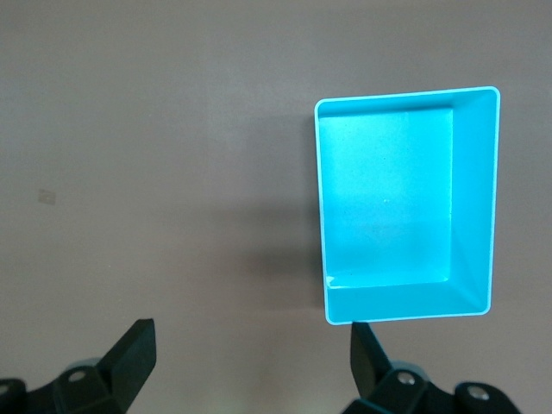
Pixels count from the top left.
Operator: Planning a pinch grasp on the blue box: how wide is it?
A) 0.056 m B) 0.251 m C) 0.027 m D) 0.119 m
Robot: B
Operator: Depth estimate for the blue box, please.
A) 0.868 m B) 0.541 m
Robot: B
